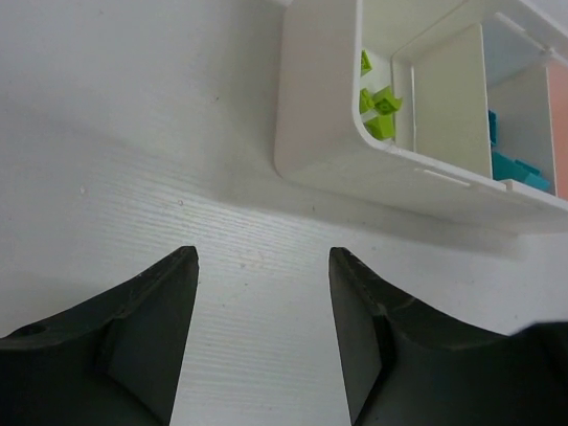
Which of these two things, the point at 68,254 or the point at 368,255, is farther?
the point at 368,255

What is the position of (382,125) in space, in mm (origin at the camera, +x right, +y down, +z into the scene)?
(70, -63, 291)

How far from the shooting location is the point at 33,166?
190 millimetres

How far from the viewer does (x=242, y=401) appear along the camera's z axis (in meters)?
0.225

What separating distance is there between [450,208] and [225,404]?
0.199 m

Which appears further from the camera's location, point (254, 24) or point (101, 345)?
point (254, 24)

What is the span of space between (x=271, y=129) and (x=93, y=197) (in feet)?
0.378

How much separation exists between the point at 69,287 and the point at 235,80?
151 millimetres

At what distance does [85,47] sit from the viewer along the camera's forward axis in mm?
210

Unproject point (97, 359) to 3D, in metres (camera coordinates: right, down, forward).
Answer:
(-0.032, 0.025, 0.070)

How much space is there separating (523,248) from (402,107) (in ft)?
0.643

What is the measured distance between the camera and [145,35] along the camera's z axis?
22.9cm

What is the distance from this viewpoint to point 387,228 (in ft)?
0.995

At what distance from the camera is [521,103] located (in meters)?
0.339

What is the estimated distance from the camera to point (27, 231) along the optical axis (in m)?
0.185

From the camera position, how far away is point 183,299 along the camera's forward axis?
12.8 cm

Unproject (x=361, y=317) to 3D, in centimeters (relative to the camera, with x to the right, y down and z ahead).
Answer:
(1.8, 2.5, 9.8)

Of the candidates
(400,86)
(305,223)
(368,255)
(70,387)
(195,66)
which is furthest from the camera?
(400,86)

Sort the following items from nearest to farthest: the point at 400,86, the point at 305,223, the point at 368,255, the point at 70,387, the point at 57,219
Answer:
1. the point at 70,387
2. the point at 57,219
3. the point at 305,223
4. the point at 368,255
5. the point at 400,86

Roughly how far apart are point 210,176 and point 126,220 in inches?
2.11

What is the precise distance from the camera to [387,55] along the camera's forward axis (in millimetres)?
330

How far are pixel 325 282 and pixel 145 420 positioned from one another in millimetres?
183

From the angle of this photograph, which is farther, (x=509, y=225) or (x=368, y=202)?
(x=509, y=225)
